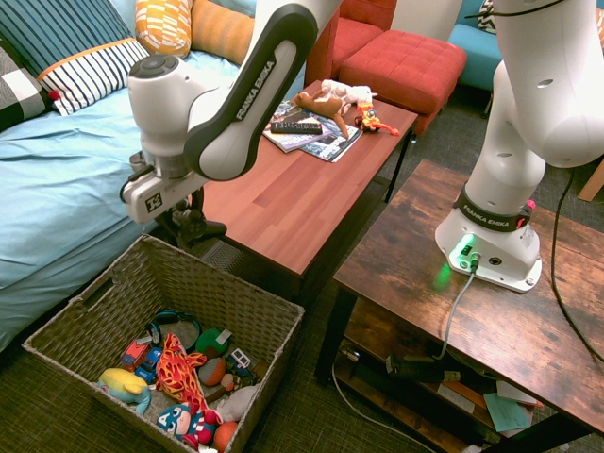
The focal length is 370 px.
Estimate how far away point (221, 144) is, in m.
0.494
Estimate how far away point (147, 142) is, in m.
0.577
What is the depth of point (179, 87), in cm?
52.4
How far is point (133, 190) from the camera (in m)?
0.601
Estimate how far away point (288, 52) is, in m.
0.447
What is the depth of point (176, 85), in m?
0.519
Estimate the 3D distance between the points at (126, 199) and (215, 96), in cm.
22.7
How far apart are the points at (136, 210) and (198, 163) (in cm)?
17.6
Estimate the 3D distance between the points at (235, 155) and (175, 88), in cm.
12.9
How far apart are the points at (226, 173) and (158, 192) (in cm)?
18.0
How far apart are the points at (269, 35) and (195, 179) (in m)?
0.337
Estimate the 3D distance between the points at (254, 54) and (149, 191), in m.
0.298
